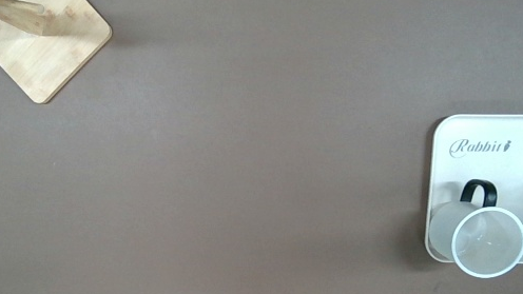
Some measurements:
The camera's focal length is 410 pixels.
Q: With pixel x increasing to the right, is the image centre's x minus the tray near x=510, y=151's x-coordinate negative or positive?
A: negative
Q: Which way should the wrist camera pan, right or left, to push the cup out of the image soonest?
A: left
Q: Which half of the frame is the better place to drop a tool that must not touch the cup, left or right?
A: left
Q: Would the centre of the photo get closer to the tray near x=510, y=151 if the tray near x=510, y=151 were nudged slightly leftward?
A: yes
